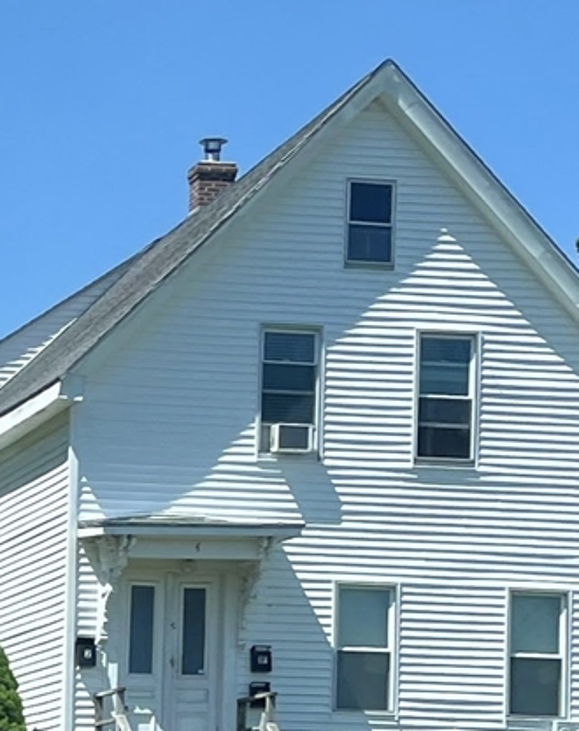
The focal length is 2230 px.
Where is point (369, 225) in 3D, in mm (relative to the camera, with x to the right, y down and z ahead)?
(929, -1622, 25992)

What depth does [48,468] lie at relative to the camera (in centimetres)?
2587

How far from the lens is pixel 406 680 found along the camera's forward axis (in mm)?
25269

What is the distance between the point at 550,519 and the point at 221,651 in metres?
4.17

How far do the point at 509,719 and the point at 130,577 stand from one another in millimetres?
4657

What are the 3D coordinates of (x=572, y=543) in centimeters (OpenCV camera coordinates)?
(331, 208, 2592)

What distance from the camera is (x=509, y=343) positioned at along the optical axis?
26.1 meters

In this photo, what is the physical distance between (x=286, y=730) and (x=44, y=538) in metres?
3.60

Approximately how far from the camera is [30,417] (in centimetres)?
2566

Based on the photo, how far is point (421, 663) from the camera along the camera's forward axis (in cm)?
2535

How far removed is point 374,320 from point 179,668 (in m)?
4.58

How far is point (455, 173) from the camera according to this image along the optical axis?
1023 inches

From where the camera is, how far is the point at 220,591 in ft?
82.4

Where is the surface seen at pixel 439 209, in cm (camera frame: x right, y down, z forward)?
(175, -181, 2610)

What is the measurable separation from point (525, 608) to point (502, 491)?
54.7 inches

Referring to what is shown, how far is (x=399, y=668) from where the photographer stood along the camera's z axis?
2526 centimetres

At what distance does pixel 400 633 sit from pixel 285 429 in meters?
2.68

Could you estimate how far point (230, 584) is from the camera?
986 inches
